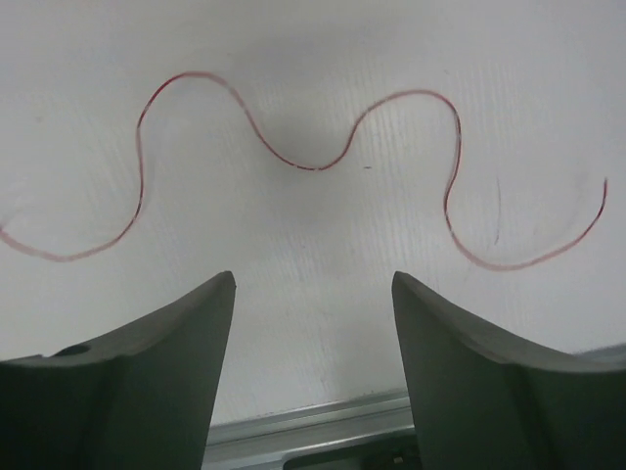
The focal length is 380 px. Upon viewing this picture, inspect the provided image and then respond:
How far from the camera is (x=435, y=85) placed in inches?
10.15

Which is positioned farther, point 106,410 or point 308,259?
point 308,259

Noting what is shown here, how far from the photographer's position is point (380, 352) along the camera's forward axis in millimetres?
312

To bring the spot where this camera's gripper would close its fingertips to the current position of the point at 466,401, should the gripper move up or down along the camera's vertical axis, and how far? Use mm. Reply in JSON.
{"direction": "down", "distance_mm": 18}

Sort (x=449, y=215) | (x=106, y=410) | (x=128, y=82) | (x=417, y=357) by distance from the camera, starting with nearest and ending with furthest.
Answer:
(x=106, y=410) → (x=417, y=357) → (x=128, y=82) → (x=449, y=215)

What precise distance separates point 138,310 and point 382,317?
0.191 metres

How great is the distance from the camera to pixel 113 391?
6.3cm

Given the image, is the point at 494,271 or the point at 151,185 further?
the point at 494,271

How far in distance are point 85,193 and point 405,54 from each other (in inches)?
9.47

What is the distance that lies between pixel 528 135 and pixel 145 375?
287 mm

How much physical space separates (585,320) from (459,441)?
300 millimetres

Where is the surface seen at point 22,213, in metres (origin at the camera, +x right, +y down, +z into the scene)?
(-0.212, -0.016, 0.268)

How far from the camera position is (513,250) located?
11.53 inches

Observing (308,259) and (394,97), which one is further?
(308,259)

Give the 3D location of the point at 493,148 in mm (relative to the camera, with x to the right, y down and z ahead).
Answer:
(126, -63, 271)

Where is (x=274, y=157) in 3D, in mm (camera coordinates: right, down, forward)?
(-30, -55, 265)

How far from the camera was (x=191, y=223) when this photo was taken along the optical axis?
275 millimetres

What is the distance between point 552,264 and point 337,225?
0.173m

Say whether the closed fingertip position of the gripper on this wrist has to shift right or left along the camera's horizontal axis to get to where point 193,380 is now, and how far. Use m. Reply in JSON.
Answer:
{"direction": "left", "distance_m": 0.032}

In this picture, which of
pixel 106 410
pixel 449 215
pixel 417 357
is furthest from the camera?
pixel 449 215

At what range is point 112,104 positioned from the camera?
0.825 feet

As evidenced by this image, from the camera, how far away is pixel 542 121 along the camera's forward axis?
0.268 m

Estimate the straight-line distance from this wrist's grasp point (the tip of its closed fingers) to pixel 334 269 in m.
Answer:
0.141

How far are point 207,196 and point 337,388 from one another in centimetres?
18.9

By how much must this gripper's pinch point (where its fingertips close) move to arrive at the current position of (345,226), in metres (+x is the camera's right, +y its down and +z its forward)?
(0.022, -0.025, 0.132)

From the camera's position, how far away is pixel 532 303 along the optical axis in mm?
306

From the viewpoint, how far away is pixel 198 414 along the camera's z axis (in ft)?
0.349
